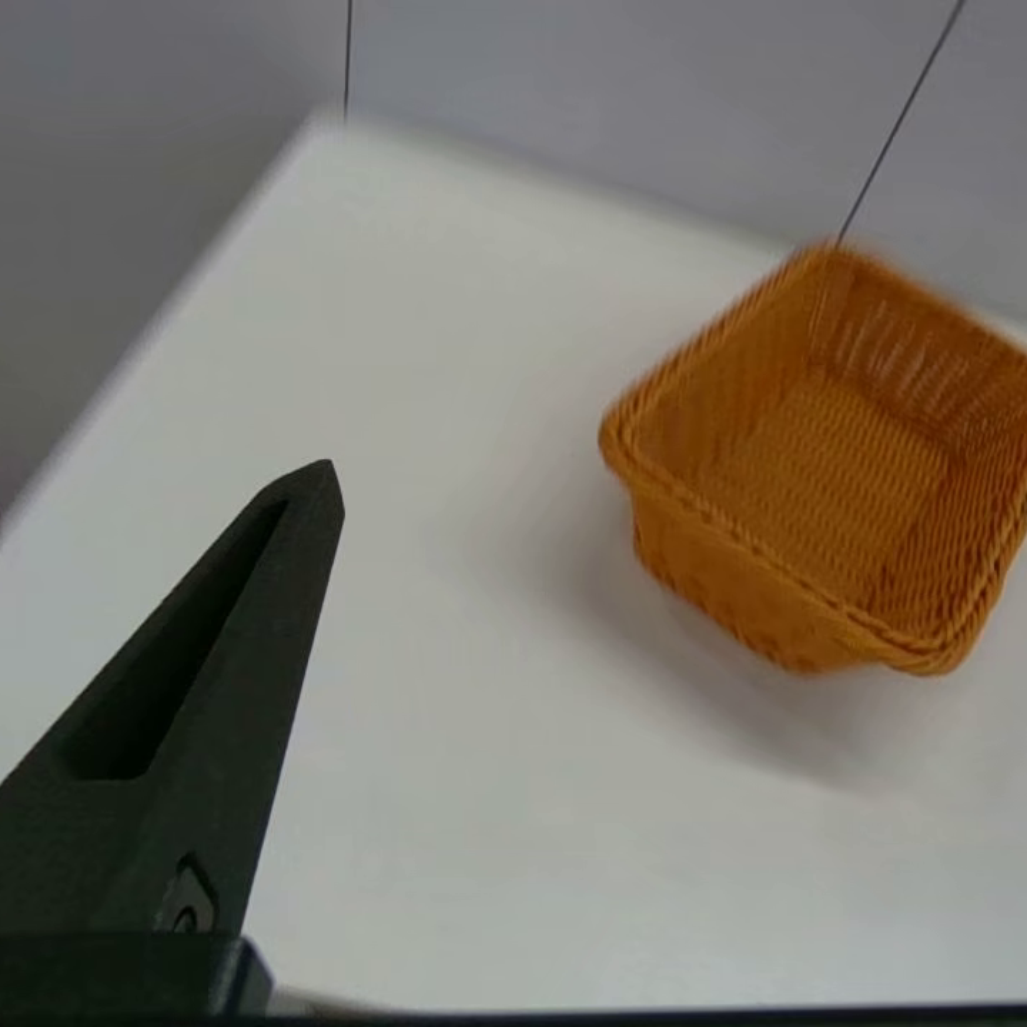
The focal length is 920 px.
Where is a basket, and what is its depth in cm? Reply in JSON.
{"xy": [840, 455], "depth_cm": 59.8}
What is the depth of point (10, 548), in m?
0.395
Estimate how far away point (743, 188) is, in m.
0.704
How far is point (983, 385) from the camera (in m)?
0.591
